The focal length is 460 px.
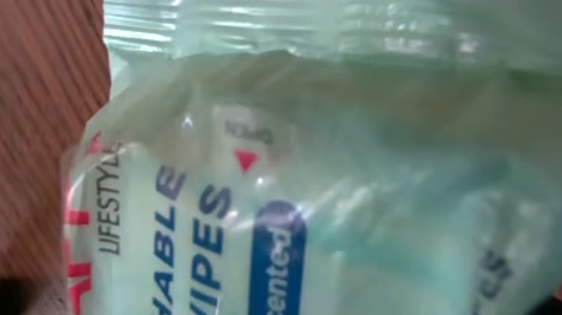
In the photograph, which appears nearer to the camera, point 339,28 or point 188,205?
point 188,205

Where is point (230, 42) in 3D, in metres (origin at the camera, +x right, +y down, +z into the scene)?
(-0.008, -0.019, 0.074)

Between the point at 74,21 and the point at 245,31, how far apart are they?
1.13 inches

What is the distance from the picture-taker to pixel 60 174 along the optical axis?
3.33 inches

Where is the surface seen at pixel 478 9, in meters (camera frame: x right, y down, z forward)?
(0.032, -0.024, 0.074)

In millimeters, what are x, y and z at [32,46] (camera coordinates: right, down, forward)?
(-42, -19, 75)

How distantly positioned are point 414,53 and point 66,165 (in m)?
0.065

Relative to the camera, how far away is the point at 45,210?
0.288 feet

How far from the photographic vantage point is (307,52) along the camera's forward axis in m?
0.074

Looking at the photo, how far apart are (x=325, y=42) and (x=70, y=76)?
0.044 metres

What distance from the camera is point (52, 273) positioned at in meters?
0.094

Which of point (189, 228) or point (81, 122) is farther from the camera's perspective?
point (81, 122)

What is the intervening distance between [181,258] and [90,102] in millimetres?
46

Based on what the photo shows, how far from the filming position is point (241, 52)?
74mm

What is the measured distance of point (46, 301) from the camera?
9.7 centimetres

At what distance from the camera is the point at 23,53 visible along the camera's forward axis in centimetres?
7.6

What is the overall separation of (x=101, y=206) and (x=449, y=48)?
5.8 cm

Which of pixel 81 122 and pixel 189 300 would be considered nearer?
pixel 189 300

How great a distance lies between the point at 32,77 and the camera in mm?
77

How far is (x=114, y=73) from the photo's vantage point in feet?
0.251

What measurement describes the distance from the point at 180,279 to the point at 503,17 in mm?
65
